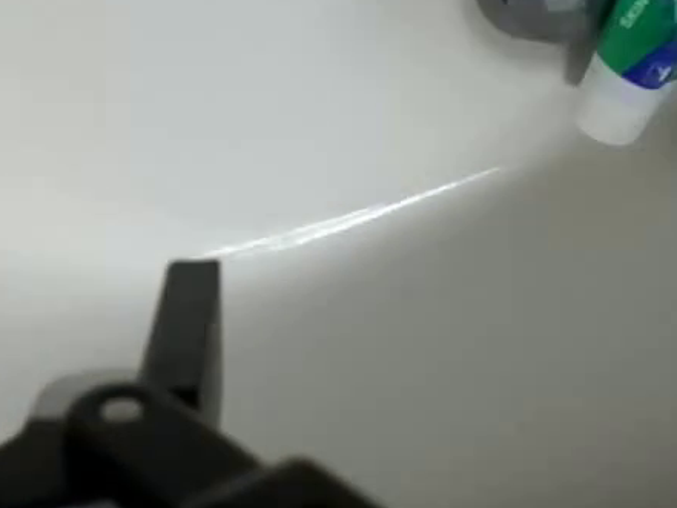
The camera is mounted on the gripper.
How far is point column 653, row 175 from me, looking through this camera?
351 mm
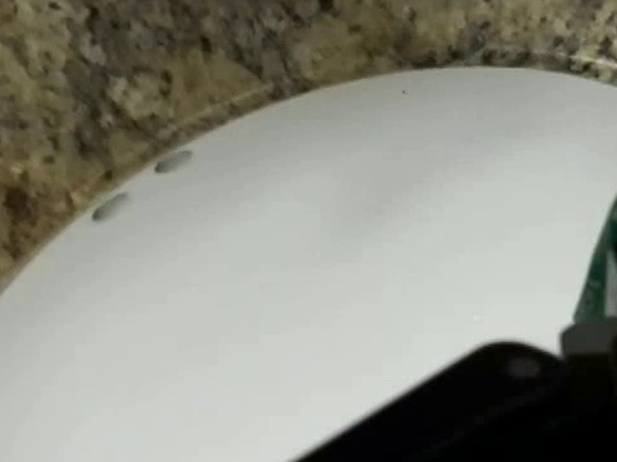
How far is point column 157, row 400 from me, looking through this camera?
375 mm
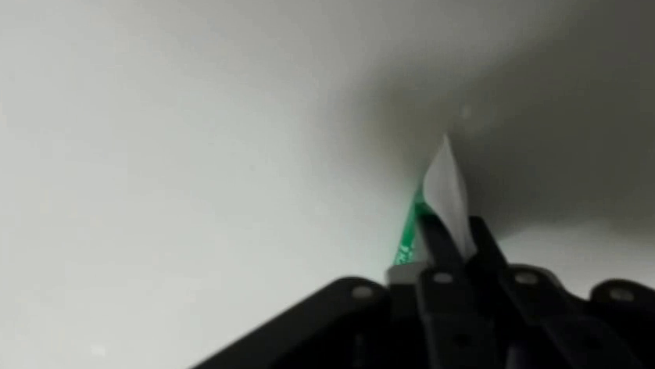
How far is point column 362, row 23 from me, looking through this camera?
166 mm
